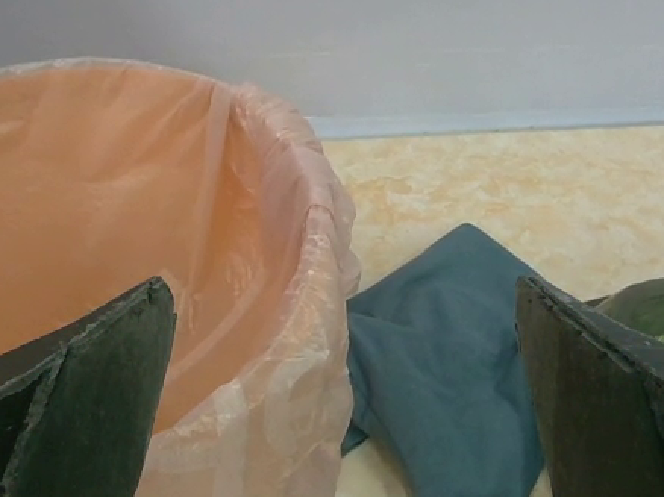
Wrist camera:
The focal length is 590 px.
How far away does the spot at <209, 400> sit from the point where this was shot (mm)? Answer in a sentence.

Seen from the camera, the spot at <209, 400> lies at a depth of 191 mm.

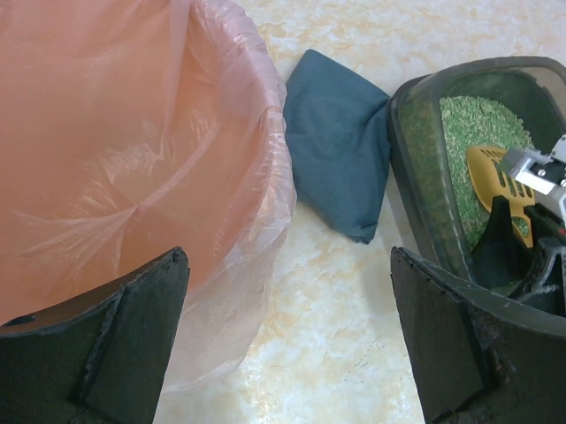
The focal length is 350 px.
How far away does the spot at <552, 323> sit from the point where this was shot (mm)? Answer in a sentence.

Seen from the camera, the spot at <552, 323> lies at a depth of 70 mm.

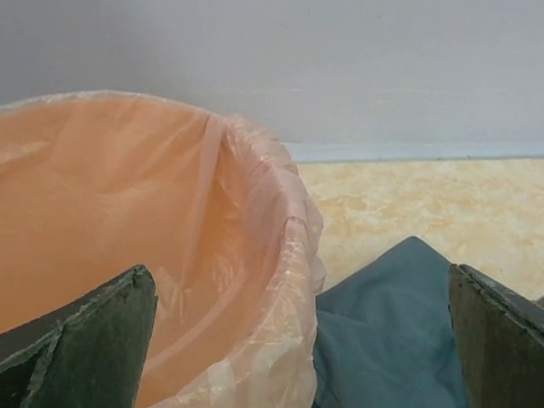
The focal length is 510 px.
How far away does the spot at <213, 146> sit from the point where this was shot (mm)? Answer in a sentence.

Seen from the camera, the spot at <213, 146> lies at a depth of 323 mm.

